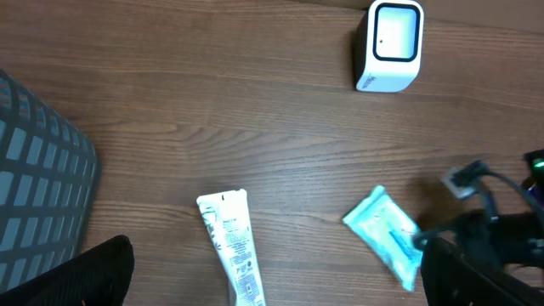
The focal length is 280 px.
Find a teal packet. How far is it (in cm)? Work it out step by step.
Location: (378, 221)
Opposite edges: (377, 254), (413, 221)
Size in pixels = √((413 − 377)² + (254 − 221)²) = 49 px
Actual size ≈ 7.5 cm
Depth = focal length × actual size / size in pixels = 280 × 7.5 / 49 = 42.9 cm
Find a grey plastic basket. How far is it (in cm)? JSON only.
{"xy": [49, 161], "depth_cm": 26.7}
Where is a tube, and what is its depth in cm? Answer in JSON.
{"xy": [223, 205], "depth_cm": 38.7}
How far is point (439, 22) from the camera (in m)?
0.527
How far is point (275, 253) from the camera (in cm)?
40.5
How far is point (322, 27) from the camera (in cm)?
49.9
